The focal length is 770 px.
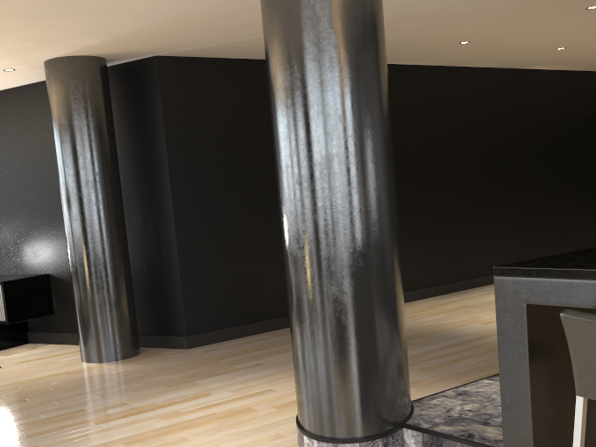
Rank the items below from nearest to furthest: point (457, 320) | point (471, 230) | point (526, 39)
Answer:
point (457, 320) < point (526, 39) < point (471, 230)

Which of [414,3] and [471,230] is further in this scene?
[471,230]

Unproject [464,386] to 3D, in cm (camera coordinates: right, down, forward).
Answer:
(93, 91, 427)

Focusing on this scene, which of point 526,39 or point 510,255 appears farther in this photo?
point 510,255

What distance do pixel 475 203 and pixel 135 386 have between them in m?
5.43

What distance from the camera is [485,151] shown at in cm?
991

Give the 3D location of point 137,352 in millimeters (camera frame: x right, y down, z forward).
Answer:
(-1515, 1217, 7199)

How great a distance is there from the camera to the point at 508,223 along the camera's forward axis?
33.4ft

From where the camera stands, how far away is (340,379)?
138 inches

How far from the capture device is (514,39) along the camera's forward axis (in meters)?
8.10

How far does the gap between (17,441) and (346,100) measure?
299cm

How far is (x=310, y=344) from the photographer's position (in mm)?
3584

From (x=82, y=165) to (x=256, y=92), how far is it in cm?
193

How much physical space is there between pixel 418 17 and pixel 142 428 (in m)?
4.06

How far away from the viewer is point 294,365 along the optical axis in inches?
149

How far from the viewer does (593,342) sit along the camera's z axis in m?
2.22

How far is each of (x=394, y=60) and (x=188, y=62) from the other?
2.54 metres

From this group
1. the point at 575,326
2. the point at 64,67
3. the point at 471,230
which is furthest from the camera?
the point at 471,230

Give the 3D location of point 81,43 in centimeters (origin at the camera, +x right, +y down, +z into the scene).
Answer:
(-176, -146, 644)

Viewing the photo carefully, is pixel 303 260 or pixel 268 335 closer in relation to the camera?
pixel 303 260

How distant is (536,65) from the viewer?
10.2 metres

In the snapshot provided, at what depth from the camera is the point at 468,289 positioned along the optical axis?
31.6 ft

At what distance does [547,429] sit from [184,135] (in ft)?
17.6
